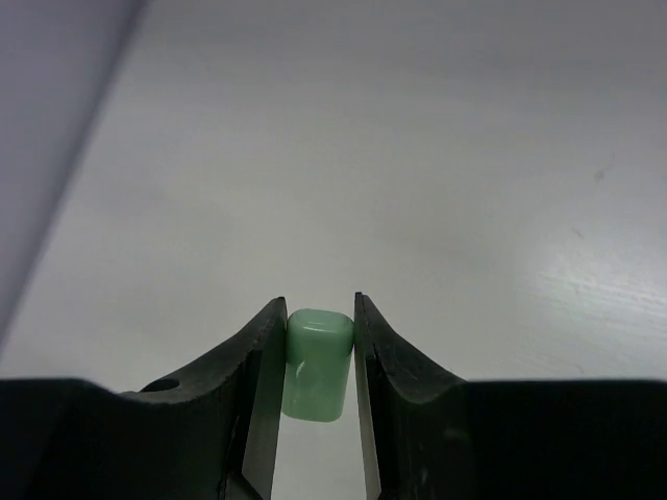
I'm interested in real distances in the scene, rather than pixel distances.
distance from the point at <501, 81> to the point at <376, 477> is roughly 38.2cm
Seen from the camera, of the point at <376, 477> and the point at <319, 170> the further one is the point at <319, 170>.
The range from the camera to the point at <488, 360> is 32.3cm.
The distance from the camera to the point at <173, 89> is 52.6cm.
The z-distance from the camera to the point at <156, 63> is 55.0cm.
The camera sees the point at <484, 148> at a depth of 36.0cm.
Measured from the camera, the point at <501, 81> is 36.6cm away.
